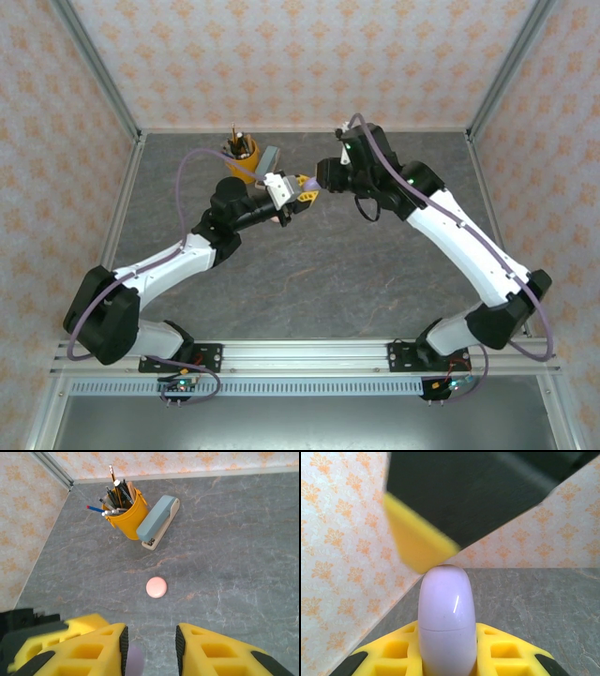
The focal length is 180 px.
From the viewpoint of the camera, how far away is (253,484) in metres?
0.454

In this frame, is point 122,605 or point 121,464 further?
point 121,464

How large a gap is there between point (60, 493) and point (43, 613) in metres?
0.502

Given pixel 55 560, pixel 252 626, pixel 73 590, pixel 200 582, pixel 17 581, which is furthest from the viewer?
pixel 17 581

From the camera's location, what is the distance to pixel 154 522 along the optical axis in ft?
1.443

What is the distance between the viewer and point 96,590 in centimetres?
50.0

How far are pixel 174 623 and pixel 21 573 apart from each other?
1.978 ft

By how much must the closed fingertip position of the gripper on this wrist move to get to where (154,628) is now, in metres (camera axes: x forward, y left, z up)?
(0.314, -0.007, -0.113)

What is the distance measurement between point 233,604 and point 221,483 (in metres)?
0.322

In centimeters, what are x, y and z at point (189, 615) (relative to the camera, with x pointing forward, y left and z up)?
(39.3, -8.2, -11.3)

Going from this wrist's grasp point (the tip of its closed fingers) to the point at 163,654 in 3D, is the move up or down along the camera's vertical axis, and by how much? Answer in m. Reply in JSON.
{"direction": "down", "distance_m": 0.157}

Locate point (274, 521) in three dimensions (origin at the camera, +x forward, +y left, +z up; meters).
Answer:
(0.403, -0.274, 0.092)

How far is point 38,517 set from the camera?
698 mm

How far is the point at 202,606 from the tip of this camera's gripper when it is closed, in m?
0.321

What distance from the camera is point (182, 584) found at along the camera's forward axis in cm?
42.3

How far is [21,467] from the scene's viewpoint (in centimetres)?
62.4

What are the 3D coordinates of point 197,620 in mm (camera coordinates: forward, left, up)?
(383, -97, -122)

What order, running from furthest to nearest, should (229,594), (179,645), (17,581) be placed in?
(17,581) → (229,594) → (179,645)

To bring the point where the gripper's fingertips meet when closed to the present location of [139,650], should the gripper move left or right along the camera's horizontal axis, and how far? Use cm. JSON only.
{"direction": "left", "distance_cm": 2.7}

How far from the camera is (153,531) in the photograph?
448 mm

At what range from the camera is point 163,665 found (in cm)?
37.3

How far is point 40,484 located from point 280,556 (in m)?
0.806

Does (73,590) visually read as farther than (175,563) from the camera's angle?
Yes

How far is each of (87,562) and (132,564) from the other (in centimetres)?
15.5

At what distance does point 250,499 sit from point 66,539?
0.565 meters

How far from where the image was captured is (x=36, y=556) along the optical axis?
0.710 m

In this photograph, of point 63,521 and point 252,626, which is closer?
point 252,626
